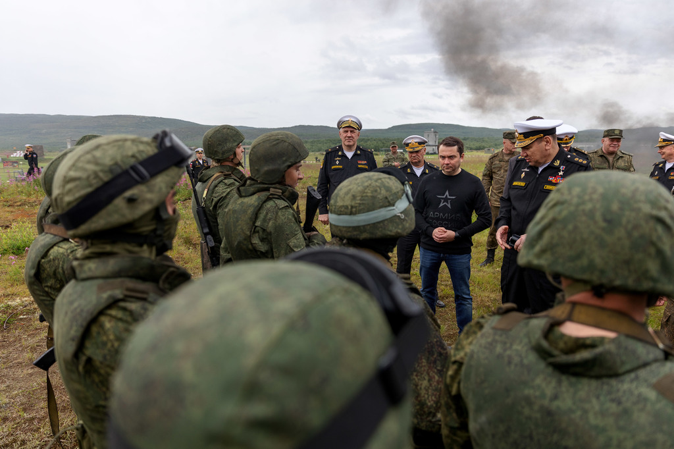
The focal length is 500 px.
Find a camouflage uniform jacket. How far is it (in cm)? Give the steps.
Pixel: (422, 367)
Endpoints: (378, 253), (441, 446)
Size in the image = √((441 − 378)² + (446 − 253)²) = 203 px
Actual size ≈ 60.1 cm
Distance from the camera = focal length × actual size ÷ size in the image = 500 × 60.1 ÷ 203 = 148.0 cm
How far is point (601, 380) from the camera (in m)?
1.01
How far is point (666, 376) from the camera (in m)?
0.99
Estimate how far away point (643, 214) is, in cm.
108.7
